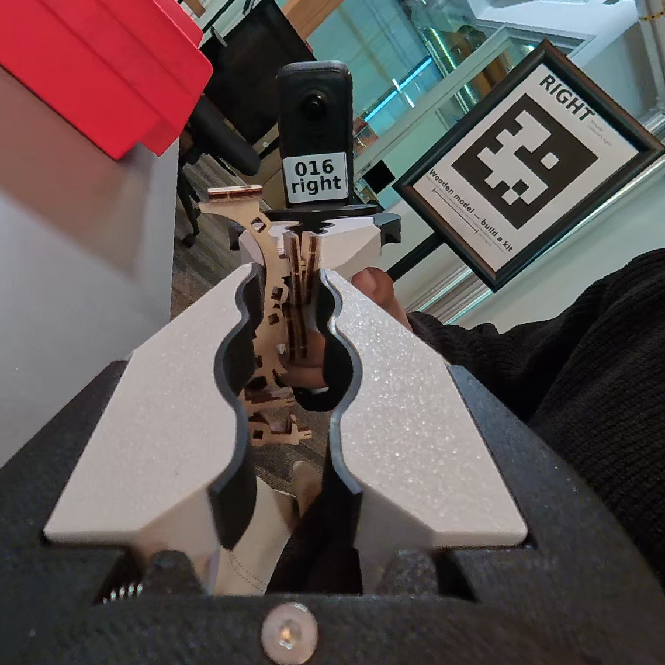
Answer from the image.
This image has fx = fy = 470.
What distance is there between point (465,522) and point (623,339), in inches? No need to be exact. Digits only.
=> 12
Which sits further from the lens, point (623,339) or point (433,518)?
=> point (623,339)
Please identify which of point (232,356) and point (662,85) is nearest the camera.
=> point (232,356)
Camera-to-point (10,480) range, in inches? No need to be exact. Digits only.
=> 3
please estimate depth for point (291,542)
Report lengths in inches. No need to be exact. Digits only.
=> 12
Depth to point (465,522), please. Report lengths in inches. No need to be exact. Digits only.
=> 3
